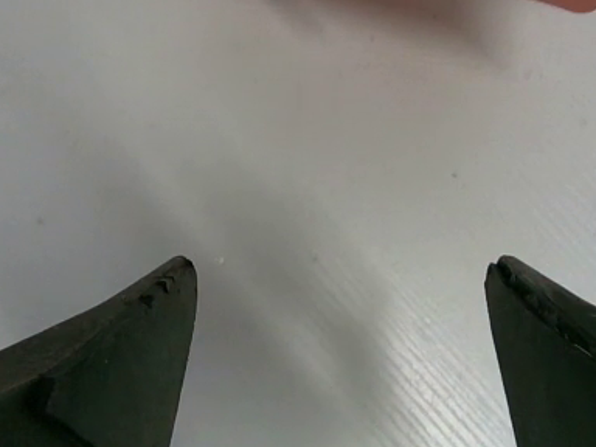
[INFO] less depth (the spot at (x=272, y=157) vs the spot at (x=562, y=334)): spot at (x=562, y=334)
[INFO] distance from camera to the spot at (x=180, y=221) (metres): 0.264
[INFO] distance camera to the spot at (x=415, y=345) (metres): 0.257
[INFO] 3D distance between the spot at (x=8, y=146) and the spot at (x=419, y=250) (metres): 0.182
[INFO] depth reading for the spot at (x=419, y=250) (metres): 0.263
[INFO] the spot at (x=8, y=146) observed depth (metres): 0.268
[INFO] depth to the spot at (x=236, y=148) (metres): 0.270
